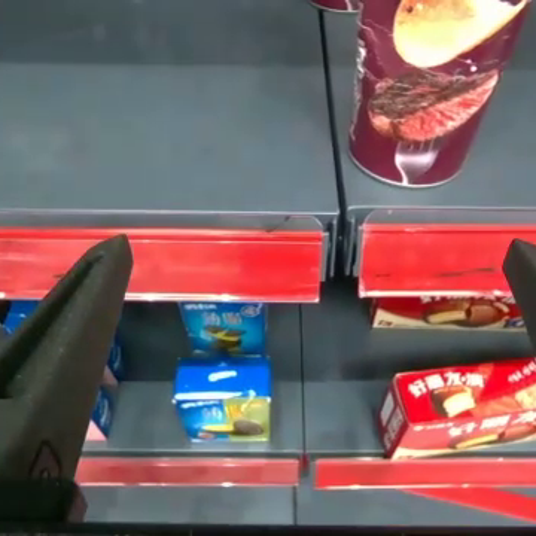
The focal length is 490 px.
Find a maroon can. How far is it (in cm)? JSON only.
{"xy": [435, 43], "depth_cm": 19.3}
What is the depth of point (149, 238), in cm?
23.8
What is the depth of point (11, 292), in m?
0.254
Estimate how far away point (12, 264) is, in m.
0.246
